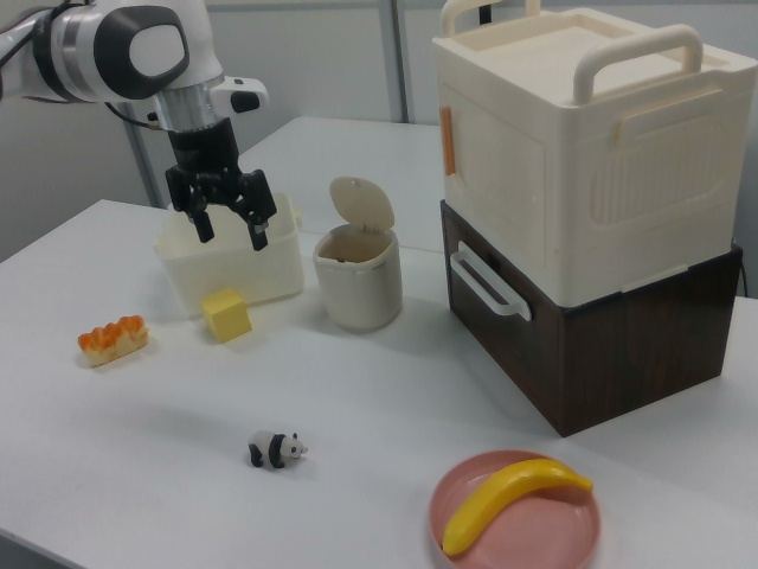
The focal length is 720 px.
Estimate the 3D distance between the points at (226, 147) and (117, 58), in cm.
18.1
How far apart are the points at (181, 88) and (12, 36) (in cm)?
17.0
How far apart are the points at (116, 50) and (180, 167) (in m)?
0.190
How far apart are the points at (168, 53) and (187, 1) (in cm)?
7.3
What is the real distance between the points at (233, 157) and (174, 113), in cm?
8.8
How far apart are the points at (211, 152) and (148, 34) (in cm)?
16.2
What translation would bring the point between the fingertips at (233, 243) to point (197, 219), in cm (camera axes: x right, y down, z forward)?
-4.7, -3.1, -0.3
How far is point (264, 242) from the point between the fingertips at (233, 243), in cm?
5.7
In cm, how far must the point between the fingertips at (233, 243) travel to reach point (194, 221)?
5.8
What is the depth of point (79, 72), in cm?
70.4
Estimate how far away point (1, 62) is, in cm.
71.1
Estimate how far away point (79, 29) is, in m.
0.691
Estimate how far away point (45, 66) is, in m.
0.723
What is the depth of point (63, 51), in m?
0.703
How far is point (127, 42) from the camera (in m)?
0.690
